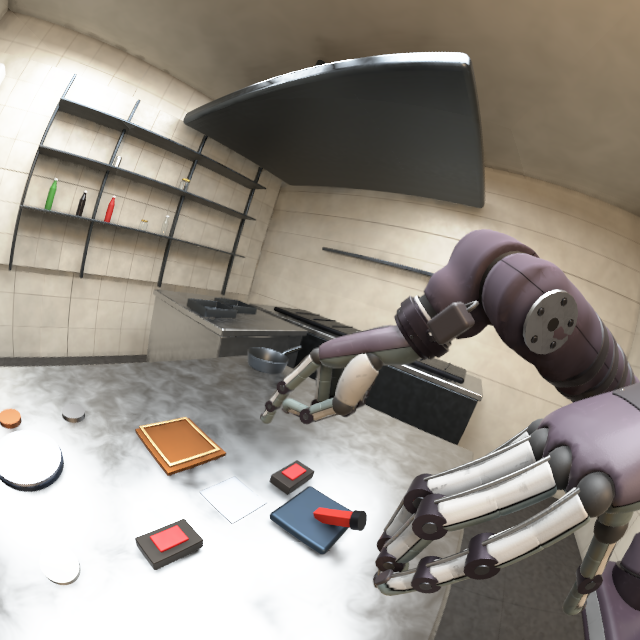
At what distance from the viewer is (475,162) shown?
5.161ft

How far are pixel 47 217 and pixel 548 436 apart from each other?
9.388 ft

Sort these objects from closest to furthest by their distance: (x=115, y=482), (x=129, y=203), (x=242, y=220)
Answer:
1. (x=115, y=482)
2. (x=129, y=203)
3. (x=242, y=220)

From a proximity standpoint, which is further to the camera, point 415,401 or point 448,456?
point 415,401

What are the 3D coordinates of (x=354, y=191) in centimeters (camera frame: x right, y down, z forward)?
(41.0, -152.8, 311.0)

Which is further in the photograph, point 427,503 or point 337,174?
point 337,174

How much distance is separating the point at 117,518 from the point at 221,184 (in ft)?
10.71

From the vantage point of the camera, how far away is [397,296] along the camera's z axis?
282.1 cm

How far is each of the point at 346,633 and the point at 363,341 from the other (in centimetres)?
39.5

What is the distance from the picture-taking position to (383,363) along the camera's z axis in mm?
259

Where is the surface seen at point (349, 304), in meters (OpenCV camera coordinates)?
(0.325, -0.171, 3.104)

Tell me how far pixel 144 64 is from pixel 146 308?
8.536ft

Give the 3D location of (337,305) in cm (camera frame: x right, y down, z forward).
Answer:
(19.7, -16.4, 318.2)

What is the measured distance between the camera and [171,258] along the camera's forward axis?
266.4 cm

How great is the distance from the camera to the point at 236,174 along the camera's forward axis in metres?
2.67

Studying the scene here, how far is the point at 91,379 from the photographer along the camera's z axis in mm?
589

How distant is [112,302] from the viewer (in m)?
2.30

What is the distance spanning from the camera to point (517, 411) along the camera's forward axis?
212.2 cm

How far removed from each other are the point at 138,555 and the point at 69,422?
13.66 inches

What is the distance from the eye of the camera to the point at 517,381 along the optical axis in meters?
2.15

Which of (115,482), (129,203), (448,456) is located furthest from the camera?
(129,203)

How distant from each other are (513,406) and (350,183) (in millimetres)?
2856

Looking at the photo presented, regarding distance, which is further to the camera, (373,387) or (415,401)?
(373,387)
